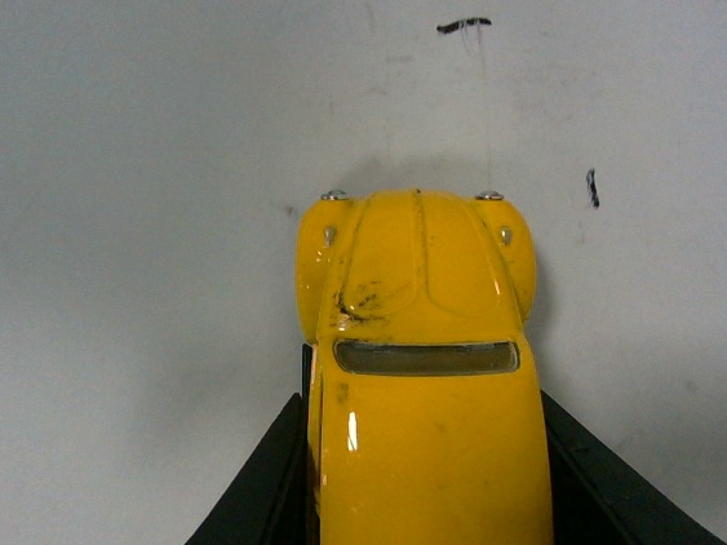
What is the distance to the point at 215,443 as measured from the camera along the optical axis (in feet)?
0.360

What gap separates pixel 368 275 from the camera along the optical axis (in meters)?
0.091

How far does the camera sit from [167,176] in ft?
0.408

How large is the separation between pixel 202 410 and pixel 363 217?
0.056 metres

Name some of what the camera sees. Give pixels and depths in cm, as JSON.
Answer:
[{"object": "toy", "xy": [416, 271], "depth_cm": 9.1}]

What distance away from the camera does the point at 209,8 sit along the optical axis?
13.7 centimetres

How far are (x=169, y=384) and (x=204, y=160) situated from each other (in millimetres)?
54

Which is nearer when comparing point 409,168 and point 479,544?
point 479,544

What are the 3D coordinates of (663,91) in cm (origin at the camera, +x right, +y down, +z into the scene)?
(7.9, -4.8, 13.9)

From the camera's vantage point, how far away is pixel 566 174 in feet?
0.429

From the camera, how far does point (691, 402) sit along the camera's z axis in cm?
11.9

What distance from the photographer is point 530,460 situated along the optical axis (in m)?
0.077

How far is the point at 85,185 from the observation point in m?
0.123

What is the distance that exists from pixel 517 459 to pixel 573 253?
0.065 m

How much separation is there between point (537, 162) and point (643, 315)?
1.78 inches

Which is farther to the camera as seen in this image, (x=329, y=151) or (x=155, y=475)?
(x=329, y=151)

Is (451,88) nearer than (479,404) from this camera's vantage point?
No

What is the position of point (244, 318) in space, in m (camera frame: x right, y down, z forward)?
(-0.027, 0.010, 0.117)
